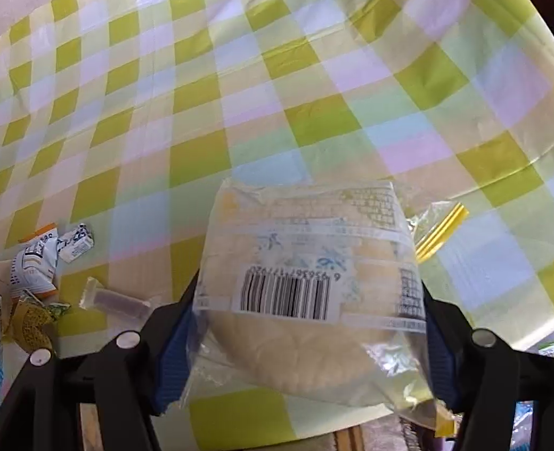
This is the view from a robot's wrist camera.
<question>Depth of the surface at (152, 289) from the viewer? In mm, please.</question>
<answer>213 millimetres</answer>
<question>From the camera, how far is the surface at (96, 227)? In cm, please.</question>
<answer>25.9 centimetres</answer>
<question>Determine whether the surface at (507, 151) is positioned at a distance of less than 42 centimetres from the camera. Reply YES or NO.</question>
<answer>YES</answer>
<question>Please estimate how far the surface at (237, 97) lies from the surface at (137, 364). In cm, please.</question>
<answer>29.6 centimetres</answer>
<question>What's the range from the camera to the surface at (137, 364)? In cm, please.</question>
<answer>7.2 centimetres</answer>
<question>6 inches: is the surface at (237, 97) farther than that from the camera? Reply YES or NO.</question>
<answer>YES</answer>
